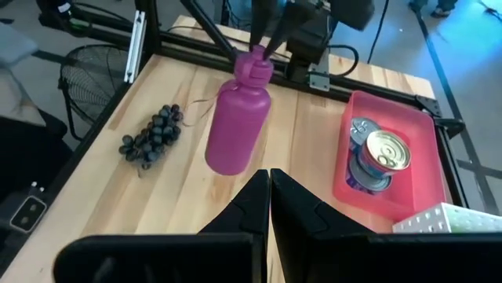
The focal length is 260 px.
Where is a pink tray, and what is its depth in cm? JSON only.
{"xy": [413, 192], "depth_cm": 51.8}
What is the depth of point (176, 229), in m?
0.409
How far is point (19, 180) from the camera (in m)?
0.611
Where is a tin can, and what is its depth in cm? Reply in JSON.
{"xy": [384, 156], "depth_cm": 46.3}
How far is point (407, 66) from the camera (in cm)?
234.4
